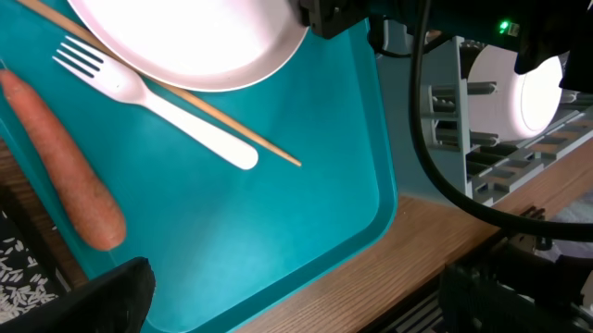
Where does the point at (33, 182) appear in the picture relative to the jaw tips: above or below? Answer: Above
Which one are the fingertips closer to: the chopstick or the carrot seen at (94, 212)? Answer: The carrot
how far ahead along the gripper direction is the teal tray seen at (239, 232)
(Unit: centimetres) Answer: 15.8cm
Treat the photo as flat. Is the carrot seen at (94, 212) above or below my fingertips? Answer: Above
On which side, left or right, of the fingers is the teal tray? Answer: Left
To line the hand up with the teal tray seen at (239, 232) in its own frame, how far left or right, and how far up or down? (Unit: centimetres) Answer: Left 5.5cm, then down 10.9cm
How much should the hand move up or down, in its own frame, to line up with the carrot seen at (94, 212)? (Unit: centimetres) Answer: Down 4.6cm
